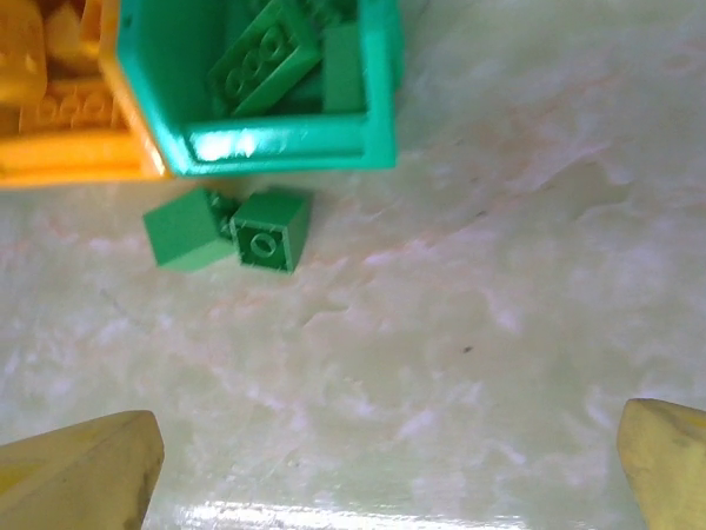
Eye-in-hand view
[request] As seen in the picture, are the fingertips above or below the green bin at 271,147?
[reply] below
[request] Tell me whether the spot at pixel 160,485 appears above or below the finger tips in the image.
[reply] below
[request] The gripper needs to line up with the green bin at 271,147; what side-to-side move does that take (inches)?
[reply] left: 2 inches
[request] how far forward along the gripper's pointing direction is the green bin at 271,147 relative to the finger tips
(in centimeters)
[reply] 16 centimeters
